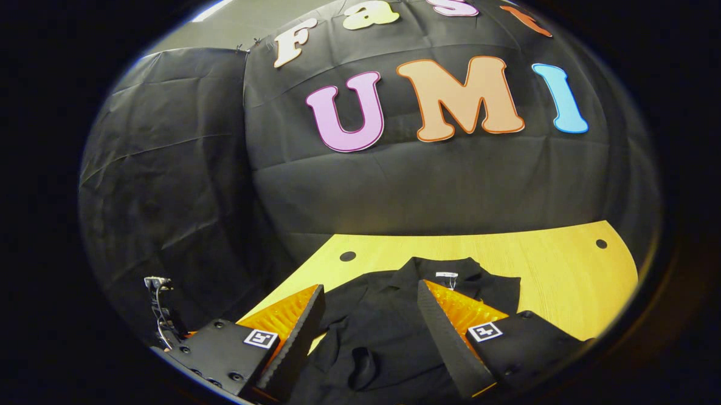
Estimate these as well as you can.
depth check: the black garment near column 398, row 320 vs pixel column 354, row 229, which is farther Pixel column 354, row 229 is the more distant one.
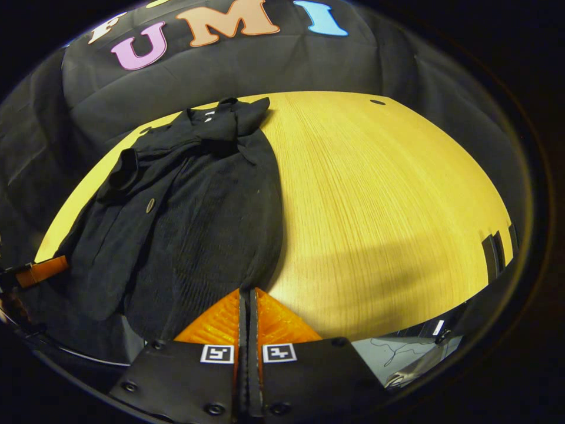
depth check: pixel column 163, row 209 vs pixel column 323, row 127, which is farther Pixel column 323, row 127 is the more distant one.
